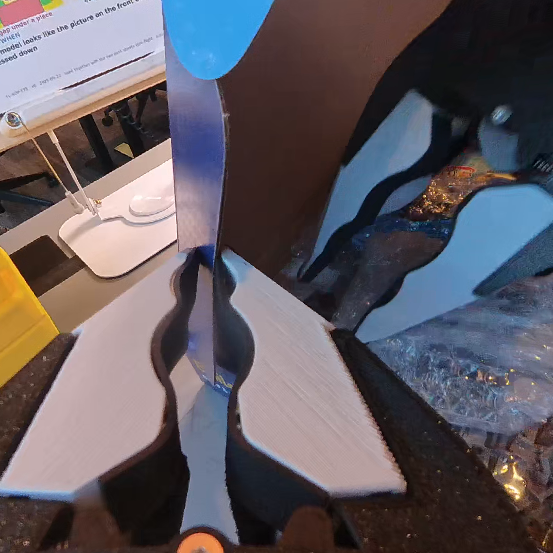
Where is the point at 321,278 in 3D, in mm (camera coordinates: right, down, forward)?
(27, 2, 285)

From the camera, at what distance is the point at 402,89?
182mm

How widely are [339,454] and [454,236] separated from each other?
5.03 inches

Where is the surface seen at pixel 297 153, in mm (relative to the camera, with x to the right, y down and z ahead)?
(8, -59, 209)

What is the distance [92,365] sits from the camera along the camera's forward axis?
3.20 inches

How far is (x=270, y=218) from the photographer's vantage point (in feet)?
0.774

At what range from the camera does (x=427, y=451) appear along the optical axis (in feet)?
0.242

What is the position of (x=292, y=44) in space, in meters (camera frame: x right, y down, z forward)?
(0.004, -0.078, 0.147)

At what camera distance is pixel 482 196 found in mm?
168

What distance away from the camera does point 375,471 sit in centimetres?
6.9

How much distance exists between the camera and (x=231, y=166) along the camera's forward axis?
0.167m

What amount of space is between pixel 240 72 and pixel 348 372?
3.93 inches

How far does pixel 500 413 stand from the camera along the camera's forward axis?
7.92 inches

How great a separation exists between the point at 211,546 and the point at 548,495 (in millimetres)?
205

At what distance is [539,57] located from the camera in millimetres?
151
